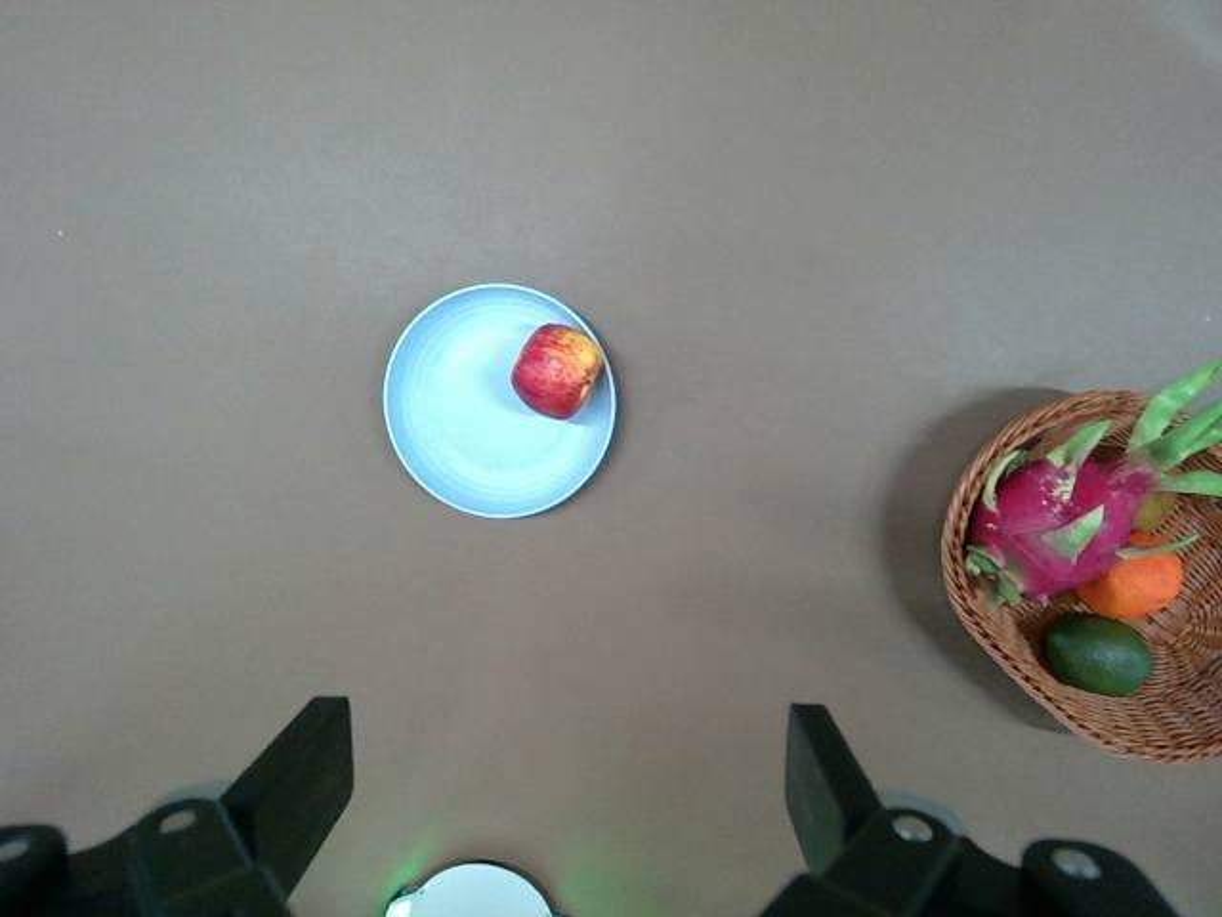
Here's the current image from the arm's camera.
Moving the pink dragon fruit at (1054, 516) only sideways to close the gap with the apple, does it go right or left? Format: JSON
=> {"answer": "left"}
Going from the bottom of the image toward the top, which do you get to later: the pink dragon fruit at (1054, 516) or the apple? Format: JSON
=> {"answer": "the apple"}
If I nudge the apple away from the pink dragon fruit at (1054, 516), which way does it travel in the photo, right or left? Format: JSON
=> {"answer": "left"}
